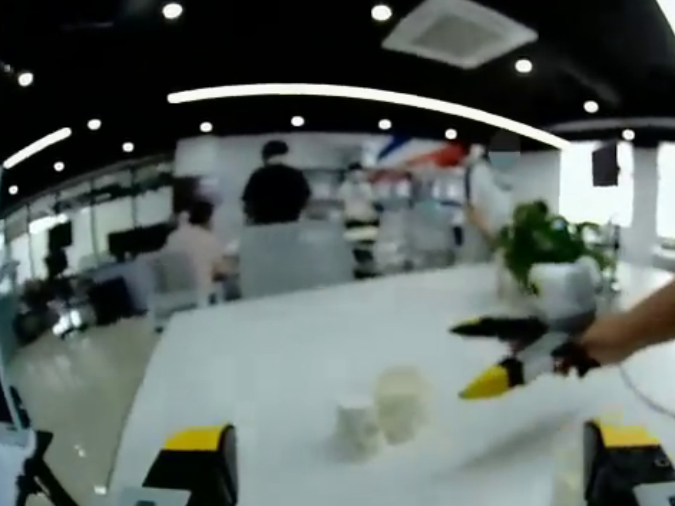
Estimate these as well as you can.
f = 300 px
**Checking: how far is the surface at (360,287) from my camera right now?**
1.135 metres

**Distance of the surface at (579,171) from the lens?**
4.337 metres

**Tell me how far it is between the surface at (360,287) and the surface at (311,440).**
0.799 metres

